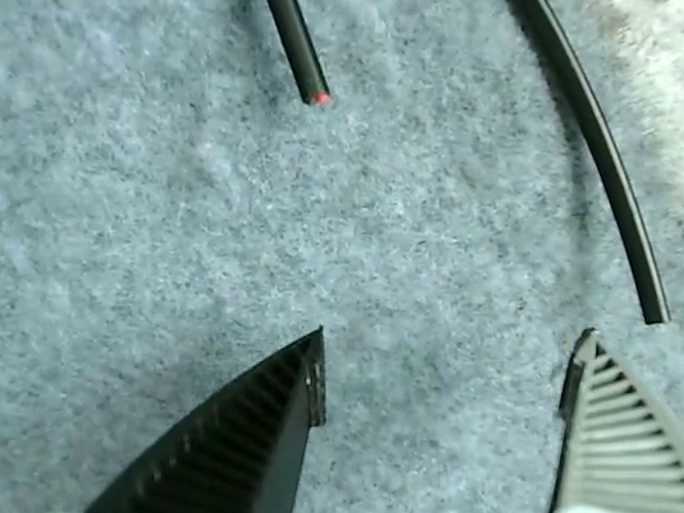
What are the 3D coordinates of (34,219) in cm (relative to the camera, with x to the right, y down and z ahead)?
(-6.6, -0.8, 13.2)

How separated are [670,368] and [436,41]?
0.104m

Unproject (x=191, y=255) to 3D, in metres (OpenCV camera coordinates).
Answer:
(-0.034, 0.000, 0.137)

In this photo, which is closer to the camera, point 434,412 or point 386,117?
point 386,117

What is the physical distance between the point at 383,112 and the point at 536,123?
0.034 m

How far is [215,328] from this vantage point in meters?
0.143

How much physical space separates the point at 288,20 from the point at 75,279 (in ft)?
0.244

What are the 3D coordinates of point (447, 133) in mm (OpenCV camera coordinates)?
(23, -27, 132)

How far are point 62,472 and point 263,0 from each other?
12.4 centimetres

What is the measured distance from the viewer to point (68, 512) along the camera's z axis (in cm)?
15.9

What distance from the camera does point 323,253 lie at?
13.9 centimetres

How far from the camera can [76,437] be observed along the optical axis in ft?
0.495

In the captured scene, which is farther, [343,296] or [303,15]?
[343,296]

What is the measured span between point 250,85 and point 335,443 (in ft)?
0.300

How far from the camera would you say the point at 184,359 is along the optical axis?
0.478ft

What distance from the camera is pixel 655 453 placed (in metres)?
0.084

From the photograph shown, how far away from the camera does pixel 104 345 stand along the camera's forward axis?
0.469ft

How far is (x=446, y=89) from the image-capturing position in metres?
0.129

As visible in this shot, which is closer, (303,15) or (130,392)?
(303,15)

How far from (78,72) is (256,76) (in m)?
0.035

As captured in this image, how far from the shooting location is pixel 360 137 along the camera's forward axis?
0.428 ft
